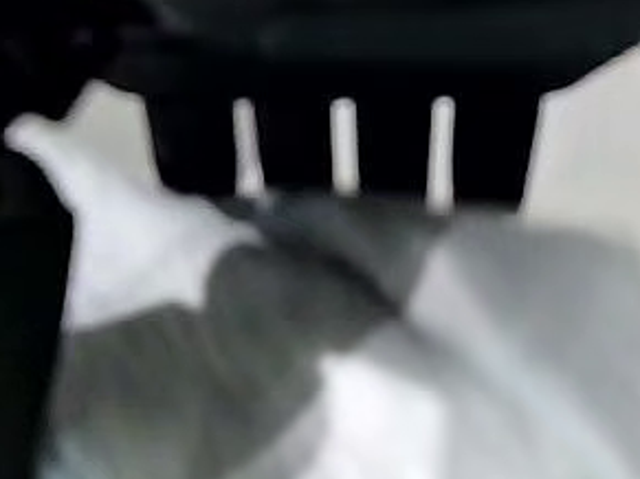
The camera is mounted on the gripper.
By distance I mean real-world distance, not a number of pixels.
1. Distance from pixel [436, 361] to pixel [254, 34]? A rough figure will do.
0.06 meters
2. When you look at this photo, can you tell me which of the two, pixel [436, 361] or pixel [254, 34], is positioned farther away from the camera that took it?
pixel [436, 361]
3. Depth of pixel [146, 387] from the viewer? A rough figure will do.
0.10 meters
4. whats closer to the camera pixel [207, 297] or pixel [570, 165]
pixel [207, 297]
